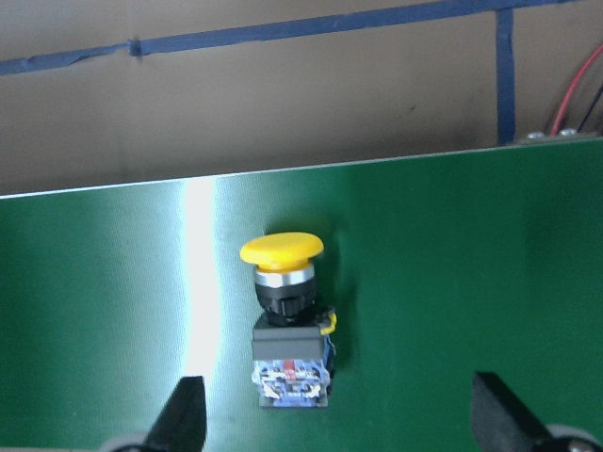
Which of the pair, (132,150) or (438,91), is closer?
(438,91)

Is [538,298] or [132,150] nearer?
[538,298]

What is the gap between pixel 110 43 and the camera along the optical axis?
300 millimetres

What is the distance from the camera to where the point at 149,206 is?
0.771ft

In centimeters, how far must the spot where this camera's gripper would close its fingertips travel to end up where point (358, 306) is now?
6.7

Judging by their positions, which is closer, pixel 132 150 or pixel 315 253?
pixel 315 253

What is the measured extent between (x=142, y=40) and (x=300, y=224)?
18.1 centimetres

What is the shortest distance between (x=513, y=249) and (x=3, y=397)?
30.1 centimetres

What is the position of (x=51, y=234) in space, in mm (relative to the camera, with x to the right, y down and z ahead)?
(-142, 4, 246)

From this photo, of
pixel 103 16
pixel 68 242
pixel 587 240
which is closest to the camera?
pixel 587 240

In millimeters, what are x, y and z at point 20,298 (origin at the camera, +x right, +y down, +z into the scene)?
(-165, 42, 254)

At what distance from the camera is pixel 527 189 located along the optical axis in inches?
8.03

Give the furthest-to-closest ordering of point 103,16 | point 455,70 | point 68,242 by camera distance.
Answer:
point 103,16 > point 455,70 > point 68,242

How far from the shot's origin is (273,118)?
0.288 meters

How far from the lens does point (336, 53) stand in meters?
0.277

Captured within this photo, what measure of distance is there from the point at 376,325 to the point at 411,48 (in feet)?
0.555

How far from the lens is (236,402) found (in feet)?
0.782

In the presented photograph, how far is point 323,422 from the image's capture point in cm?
23.1

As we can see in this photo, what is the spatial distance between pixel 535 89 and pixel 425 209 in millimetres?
118

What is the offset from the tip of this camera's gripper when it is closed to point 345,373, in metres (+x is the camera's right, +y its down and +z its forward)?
(0.010, 0.019, 0.067)

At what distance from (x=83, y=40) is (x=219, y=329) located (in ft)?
0.733

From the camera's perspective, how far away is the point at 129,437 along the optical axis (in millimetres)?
250

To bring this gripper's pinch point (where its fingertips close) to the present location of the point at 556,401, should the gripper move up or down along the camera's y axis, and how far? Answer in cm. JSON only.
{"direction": "down", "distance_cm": 2.8}

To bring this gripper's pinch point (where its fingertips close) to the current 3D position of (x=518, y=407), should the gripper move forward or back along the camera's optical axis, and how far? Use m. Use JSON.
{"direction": "back", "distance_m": 0.040}

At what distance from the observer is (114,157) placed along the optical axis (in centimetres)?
30.8

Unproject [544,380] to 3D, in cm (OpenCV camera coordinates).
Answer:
(11.7, 7.5, 21.2)

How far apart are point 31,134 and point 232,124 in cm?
15.2
